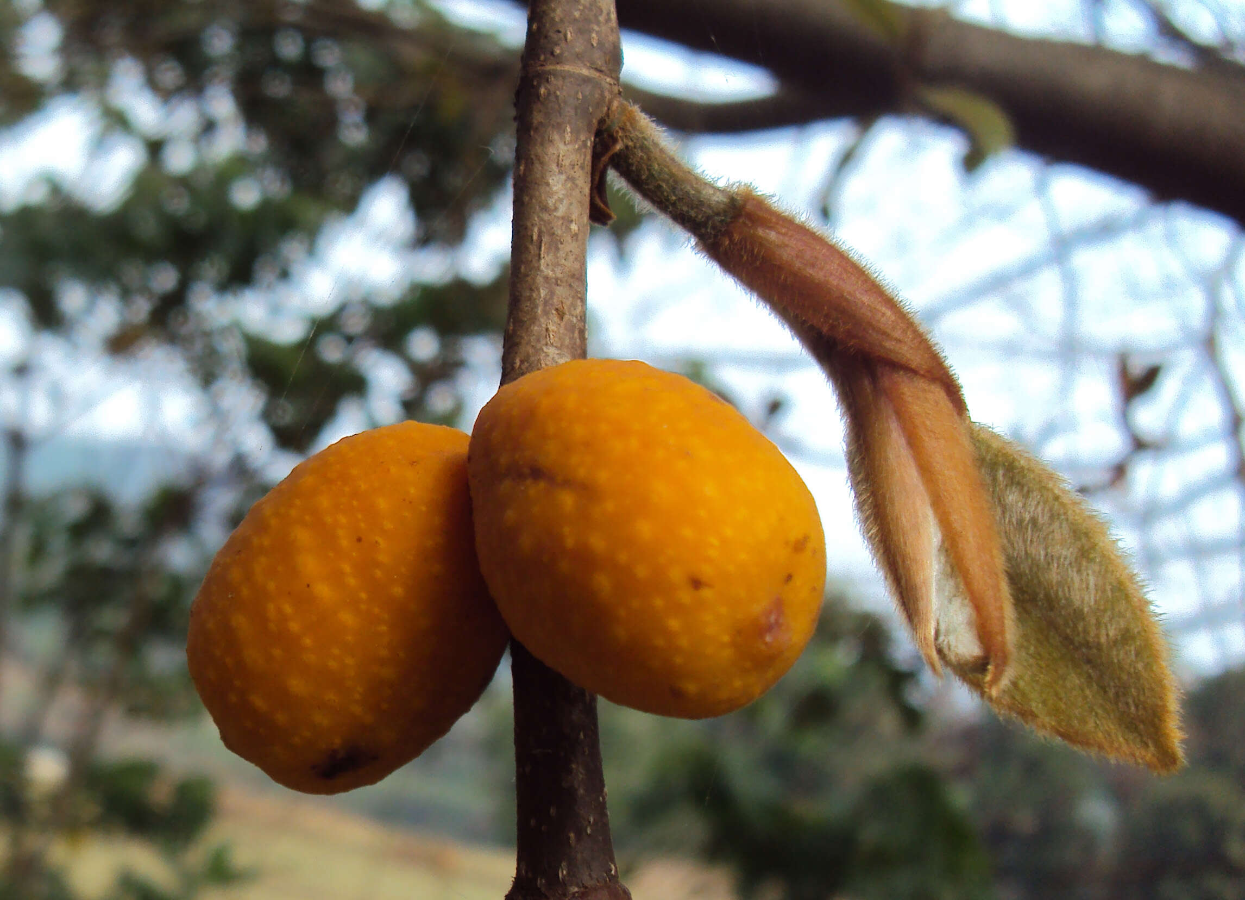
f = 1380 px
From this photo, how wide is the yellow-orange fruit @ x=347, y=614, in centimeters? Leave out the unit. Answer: 1.9
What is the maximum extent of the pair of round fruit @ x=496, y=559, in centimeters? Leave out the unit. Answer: 3.8
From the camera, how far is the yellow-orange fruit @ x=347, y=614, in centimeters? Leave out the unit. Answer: 8.5
